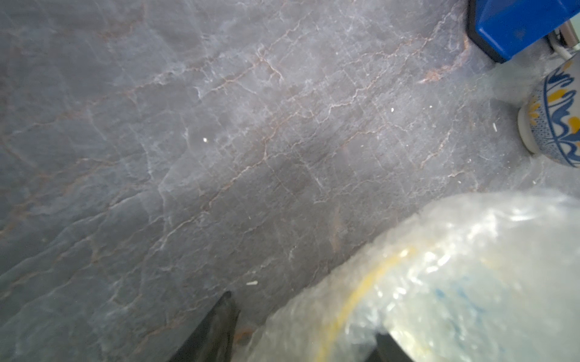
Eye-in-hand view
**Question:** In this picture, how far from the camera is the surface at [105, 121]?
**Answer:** 0.087 m

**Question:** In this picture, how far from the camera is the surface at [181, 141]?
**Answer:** 0.098 m

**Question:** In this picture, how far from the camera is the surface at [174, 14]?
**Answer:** 0.103 m

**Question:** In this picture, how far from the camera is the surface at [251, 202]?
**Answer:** 0.106 m

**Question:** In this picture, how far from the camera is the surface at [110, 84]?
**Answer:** 0.089 m

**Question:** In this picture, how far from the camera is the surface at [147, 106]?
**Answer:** 0.094 m

